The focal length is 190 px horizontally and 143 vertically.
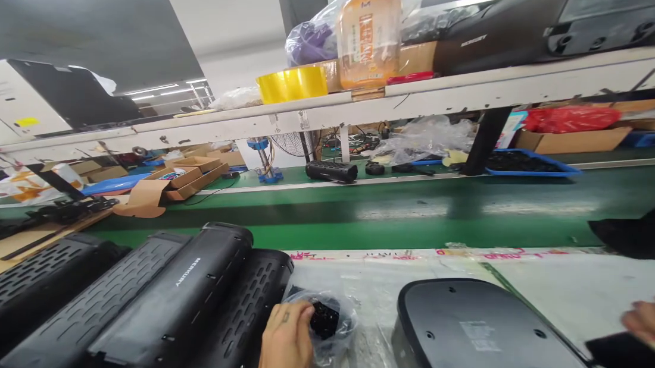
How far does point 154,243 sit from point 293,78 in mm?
453

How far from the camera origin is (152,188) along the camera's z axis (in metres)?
0.797

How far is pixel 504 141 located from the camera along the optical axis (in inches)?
40.90

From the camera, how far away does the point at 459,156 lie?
887 mm

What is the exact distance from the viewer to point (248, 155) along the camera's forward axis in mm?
2046

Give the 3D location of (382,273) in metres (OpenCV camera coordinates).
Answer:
(0.115, 0.254, 0.426)

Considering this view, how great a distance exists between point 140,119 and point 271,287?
45.3 centimetres

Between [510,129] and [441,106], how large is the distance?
1006 millimetres

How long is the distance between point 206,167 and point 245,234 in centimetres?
90.9

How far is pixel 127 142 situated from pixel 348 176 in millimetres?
684

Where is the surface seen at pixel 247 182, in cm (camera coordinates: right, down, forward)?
(-44.7, -0.9, 99.7)

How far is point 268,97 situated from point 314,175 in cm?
63.4

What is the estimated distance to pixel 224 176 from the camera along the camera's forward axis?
1.058 m

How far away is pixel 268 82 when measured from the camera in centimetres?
26.1

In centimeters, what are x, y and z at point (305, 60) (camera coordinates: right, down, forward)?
(-4.5, -33.3, 37.3)

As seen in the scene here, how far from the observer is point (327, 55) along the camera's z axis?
397 millimetres

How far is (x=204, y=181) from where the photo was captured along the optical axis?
0.957 meters

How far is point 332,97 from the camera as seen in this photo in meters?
0.259
